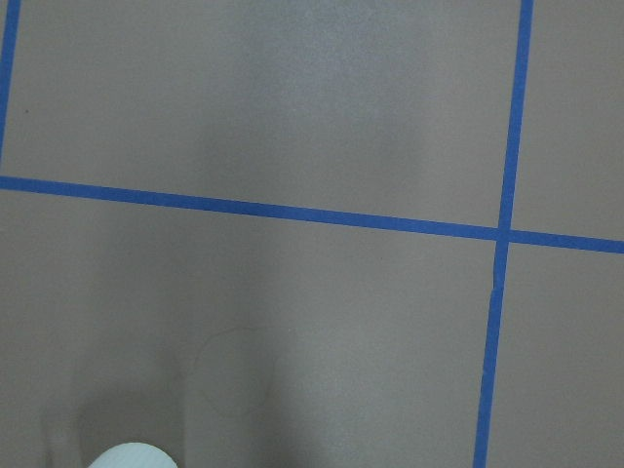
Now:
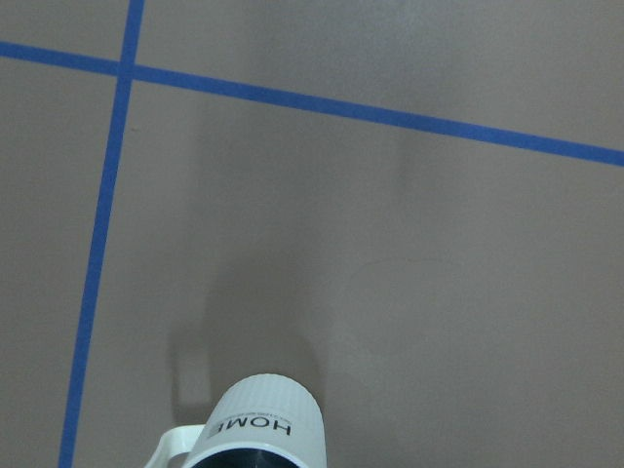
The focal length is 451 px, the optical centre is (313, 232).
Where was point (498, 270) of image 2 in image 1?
[324, 337]
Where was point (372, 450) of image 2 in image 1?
out of view
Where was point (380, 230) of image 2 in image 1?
[221, 310]
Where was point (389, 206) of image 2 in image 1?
[227, 288]
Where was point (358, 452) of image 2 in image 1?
out of view
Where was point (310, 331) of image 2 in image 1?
[166, 401]
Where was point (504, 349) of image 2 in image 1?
[335, 404]
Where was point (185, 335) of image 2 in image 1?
[57, 414]
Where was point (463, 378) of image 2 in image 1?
[302, 433]
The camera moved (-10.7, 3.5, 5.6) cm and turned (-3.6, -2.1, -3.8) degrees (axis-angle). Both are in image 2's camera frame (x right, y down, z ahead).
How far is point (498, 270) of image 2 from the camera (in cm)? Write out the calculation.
Same point in image 1: (324, 337)
Lens distortion: small
With the camera's turn undone = (324, 337) rotated by (3.6, 2.1, 3.8) degrees = (334, 309)
Shift in x = 334 - 498 = -164 px
Pixels from centre = 334 - 313 = 21 px
Depth = (focal length * move right - pixels from centre * move ahead) / shift = (451 * (-10.7) - 21 * 5.6) / (-164) = (-4825.7 - 117.6) / (-164) = -4943.3 / (-164) = 30.1 cm
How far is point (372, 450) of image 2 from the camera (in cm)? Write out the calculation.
Same point in image 1: out of view, so can't triangulate
Estimated depth: about 31.0 cm
